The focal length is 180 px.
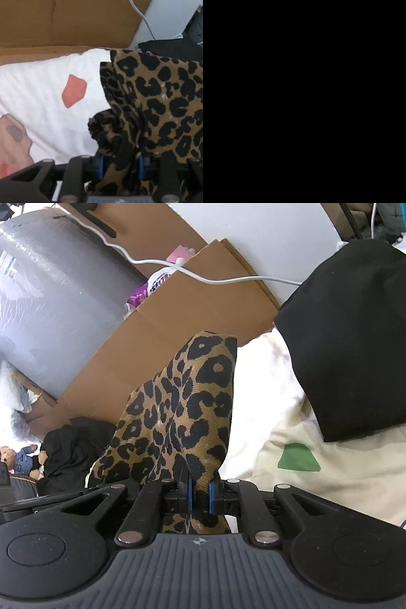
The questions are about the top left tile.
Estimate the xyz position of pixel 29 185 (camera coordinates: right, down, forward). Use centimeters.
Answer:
(-3.4, 3.7, 6.9)

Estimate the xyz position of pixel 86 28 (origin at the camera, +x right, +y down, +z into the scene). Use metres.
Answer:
(-0.041, -0.186, 0.423)

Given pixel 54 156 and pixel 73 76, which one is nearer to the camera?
pixel 54 156

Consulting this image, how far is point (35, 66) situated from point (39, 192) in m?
0.327

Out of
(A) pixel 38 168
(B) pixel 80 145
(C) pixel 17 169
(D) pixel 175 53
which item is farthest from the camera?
(D) pixel 175 53

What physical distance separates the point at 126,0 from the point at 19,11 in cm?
25.5

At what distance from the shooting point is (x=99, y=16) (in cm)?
40.1

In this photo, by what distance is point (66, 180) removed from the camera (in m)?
0.075

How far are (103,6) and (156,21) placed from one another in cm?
17.4

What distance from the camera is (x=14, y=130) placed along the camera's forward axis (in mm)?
254

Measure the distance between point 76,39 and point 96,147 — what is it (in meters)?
0.295

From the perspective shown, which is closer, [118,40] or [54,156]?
[54,156]

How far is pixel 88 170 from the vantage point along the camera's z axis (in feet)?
0.314

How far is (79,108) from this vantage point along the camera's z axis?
1.029 feet

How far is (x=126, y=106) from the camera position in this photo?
5.62 inches

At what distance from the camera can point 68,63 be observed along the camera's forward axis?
0.376m

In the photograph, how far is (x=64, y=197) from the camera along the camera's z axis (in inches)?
2.46

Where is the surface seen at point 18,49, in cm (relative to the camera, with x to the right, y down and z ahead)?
(-21.7, -13.4, 40.2)

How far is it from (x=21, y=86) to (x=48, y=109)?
7.5 centimetres

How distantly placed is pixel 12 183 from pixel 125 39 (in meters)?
0.475

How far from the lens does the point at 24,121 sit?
0.880 feet

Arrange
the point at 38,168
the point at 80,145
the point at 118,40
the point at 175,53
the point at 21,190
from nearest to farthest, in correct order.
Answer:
the point at 21,190 → the point at 38,168 → the point at 80,145 → the point at 175,53 → the point at 118,40
